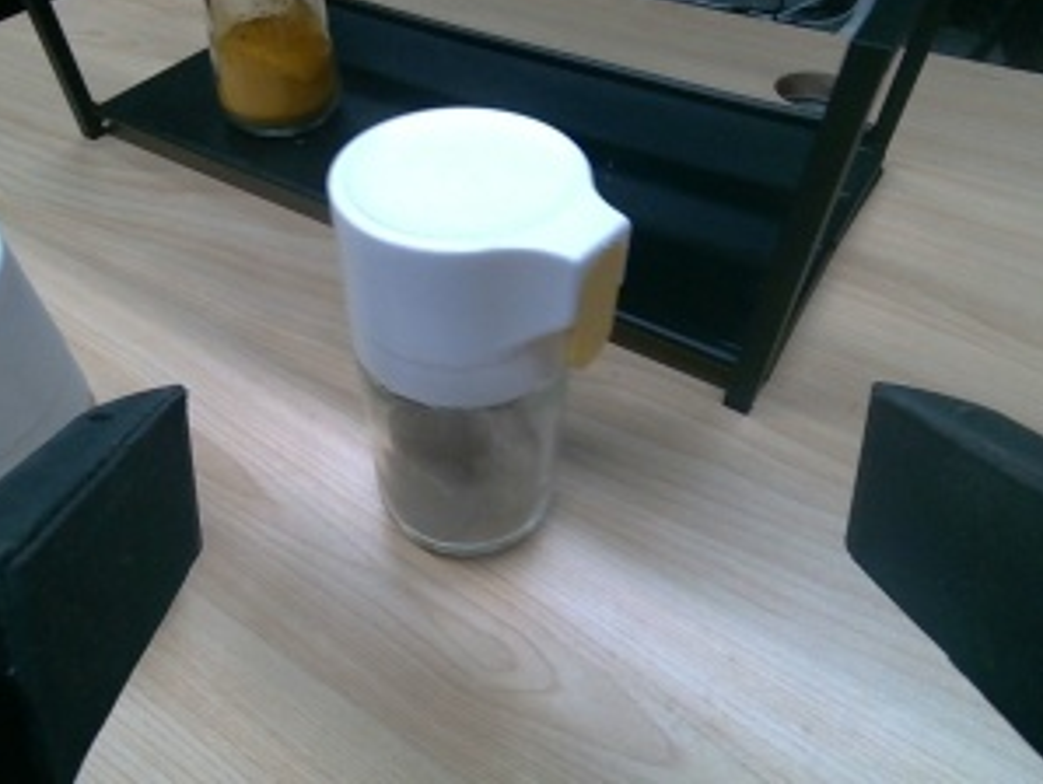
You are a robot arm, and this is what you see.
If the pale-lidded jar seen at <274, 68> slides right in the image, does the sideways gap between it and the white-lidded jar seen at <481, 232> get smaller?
yes
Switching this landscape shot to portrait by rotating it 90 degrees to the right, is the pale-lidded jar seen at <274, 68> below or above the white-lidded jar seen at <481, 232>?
above
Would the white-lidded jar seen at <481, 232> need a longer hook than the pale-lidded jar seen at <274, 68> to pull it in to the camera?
no
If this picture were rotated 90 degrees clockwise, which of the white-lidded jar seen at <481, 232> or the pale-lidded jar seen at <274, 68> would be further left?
the white-lidded jar
